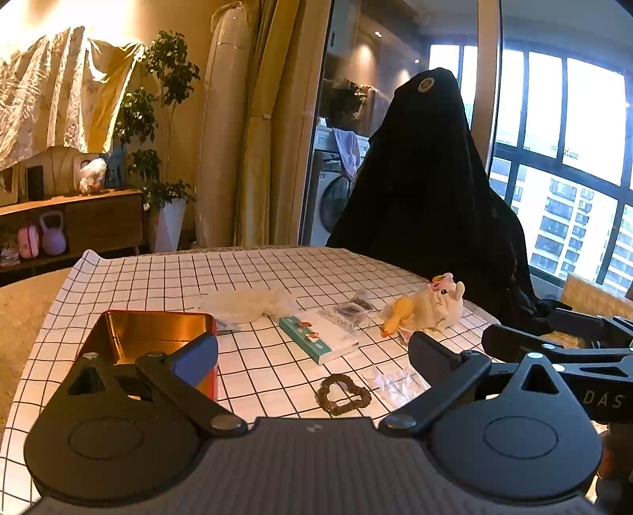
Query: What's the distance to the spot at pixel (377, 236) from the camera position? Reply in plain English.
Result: 100.3 cm or so.
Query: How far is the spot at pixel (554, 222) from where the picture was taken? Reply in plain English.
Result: 193.4 cm.
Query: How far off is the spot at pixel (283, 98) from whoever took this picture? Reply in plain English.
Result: 162.7 cm.
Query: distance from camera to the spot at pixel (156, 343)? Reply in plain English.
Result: It's 39.7 cm away.
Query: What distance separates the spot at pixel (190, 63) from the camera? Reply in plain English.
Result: 138.2 cm or so.
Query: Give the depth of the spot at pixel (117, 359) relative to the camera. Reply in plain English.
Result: Its depth is about 36.7 cm.
